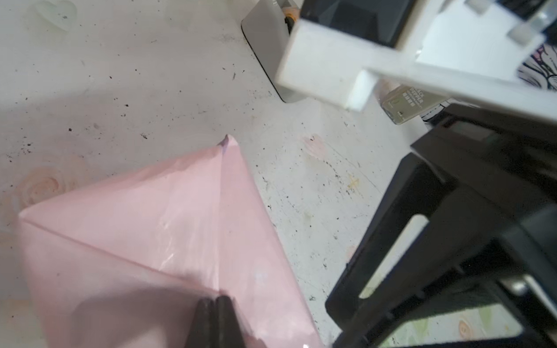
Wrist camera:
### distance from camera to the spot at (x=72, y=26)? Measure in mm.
~228 mm

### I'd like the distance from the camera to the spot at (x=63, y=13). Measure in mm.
~226 mm

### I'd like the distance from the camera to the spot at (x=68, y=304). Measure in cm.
~8.2 cm

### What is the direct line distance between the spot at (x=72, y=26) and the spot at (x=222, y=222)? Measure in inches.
~9.7 in

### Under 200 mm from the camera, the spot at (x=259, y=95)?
no

